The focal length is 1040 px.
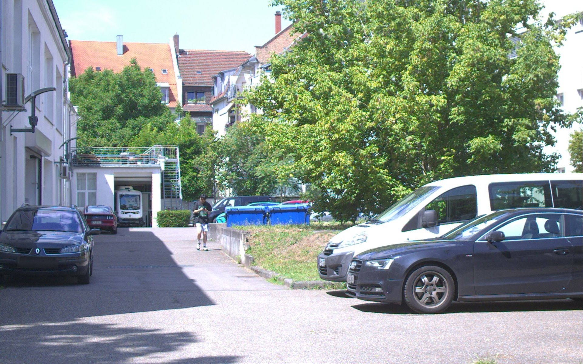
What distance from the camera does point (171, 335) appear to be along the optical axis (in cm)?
1149

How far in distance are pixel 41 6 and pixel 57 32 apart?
6.38 meters

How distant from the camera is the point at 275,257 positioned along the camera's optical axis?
24.5 m

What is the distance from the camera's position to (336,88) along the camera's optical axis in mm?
23887

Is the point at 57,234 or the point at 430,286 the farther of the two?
the point at 57,234

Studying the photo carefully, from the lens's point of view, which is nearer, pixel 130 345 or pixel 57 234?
pixel 130 345

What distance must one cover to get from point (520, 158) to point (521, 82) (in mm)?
1733

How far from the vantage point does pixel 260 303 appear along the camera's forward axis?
51.7ft

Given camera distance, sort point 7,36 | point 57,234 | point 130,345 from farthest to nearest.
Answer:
point 7,36
point 57,234
point 130,345

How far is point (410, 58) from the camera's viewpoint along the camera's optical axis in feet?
79.8

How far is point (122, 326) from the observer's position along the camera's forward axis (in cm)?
1244

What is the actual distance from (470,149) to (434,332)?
13.1m

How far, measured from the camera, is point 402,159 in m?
26.0

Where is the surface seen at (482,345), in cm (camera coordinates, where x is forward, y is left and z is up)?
(1039, -193, -166)

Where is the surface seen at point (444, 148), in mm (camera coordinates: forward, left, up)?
(25305, -3783, 720)

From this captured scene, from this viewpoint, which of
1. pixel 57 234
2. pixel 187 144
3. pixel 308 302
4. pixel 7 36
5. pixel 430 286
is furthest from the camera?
pixel 187 144

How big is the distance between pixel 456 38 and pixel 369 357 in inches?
704

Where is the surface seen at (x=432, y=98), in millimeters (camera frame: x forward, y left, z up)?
(26950, -3715, 2057)

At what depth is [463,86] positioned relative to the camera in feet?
76.7

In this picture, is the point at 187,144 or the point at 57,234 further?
the point at 187,144

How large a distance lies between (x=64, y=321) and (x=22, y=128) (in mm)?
13969

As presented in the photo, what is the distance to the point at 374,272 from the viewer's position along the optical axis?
13.4 m

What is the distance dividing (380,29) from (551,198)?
1365 cm
